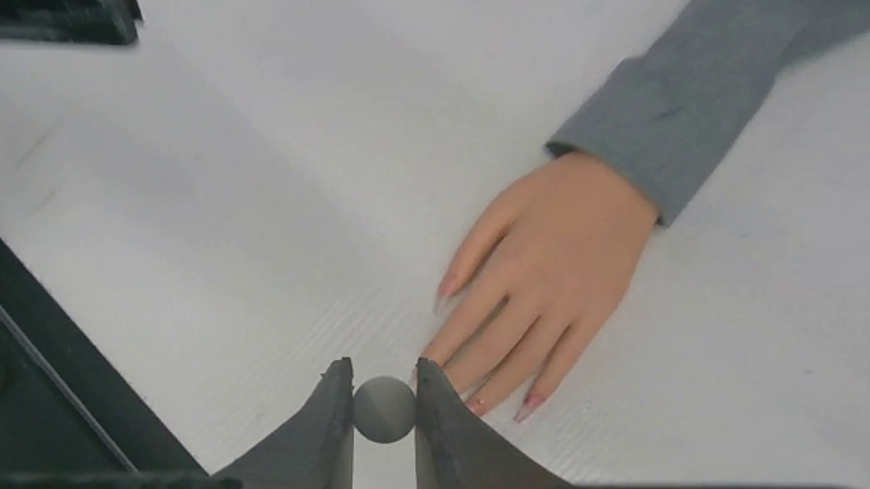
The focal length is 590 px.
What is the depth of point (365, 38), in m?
0.388
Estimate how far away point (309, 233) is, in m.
0.362
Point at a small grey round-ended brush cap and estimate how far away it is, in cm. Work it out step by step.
Position in the image: (384, 402)
Edge pixels: (384, 377), (384, 443)
Size in pixels = 443 - 377 = 66 px
True size ~ 1.5 cm
Distance = focal length * true size / size in pixels = 590 * 1.5 / 66 = 13.4 cm
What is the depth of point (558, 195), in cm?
30.2
